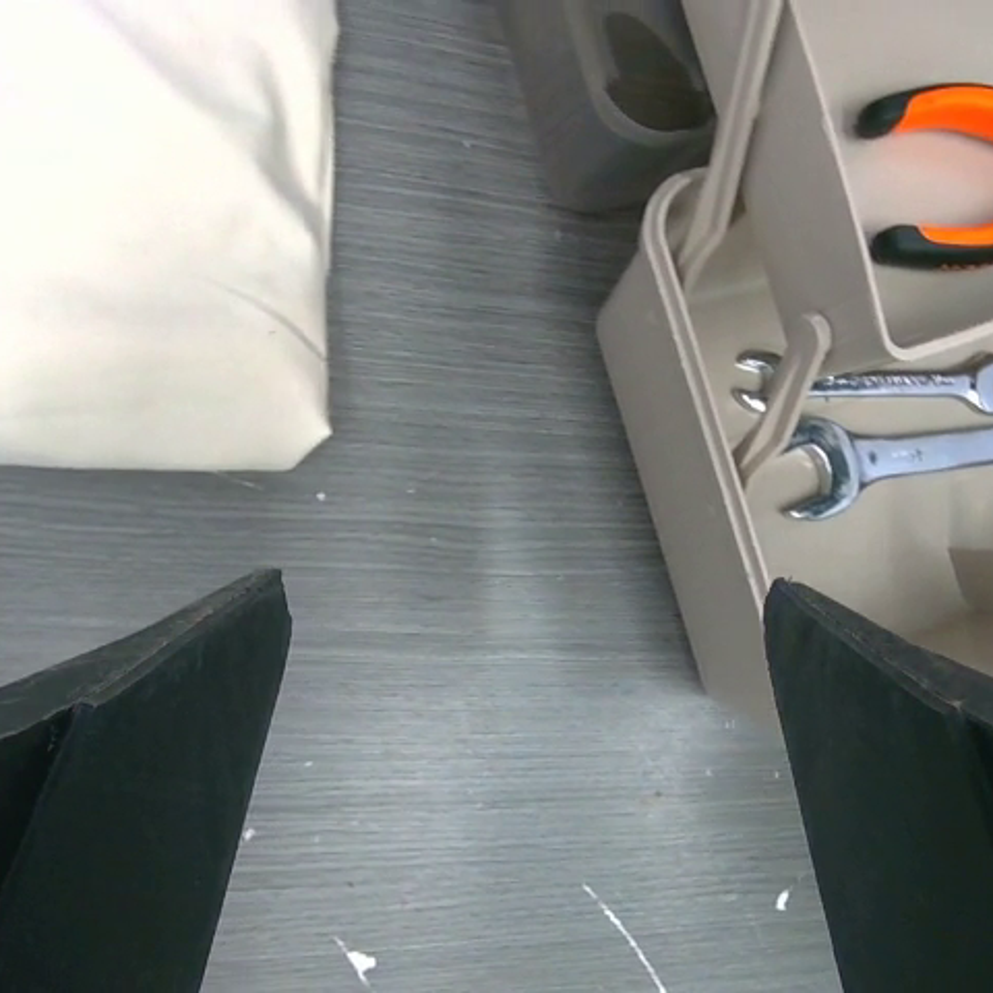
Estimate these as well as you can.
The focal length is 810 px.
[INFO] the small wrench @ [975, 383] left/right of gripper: Right.
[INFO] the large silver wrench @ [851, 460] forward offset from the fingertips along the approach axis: 17.3 cm.
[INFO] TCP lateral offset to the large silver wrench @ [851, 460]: Right: 14.9 cm.
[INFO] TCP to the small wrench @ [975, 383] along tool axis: 22.0 cm.
